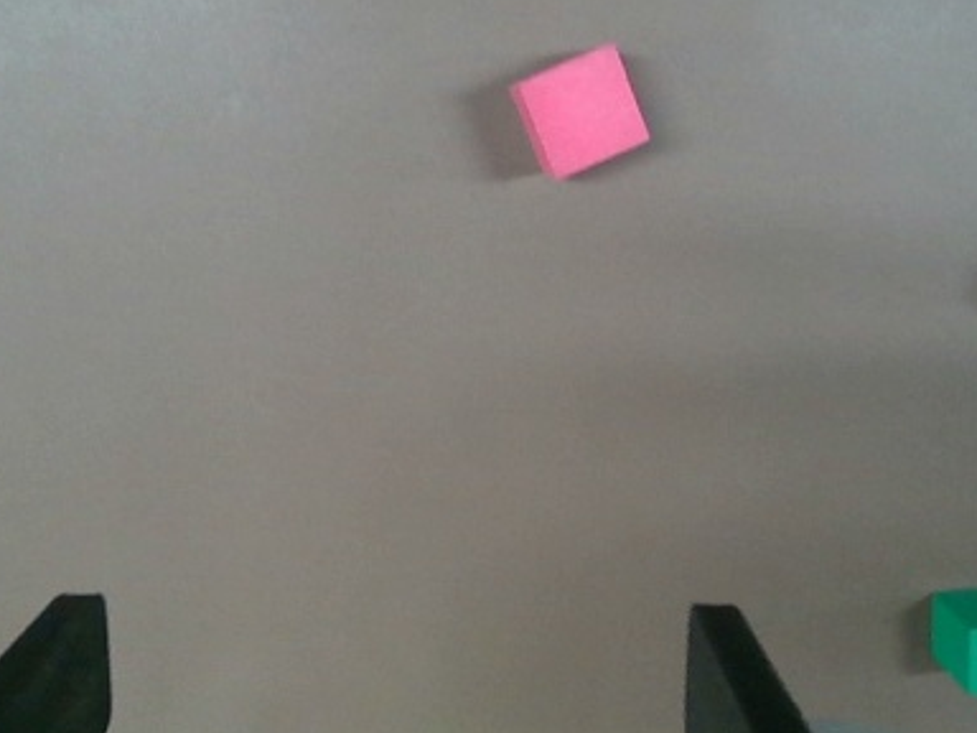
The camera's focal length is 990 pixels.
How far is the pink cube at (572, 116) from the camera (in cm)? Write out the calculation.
Physical size ~ 6.2 cm
Edge pixels: (530, 134), (631, 92)
Size in pixels = sqrt((631 - 530)**2 + (134 - 92)**2) = 109 px
Depth = focal length * physical size / size in pixels = 990 * 6.2 / 109 = 56.3 cm
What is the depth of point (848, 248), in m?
0.644
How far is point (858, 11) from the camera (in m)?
0.615
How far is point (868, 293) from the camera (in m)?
0.650
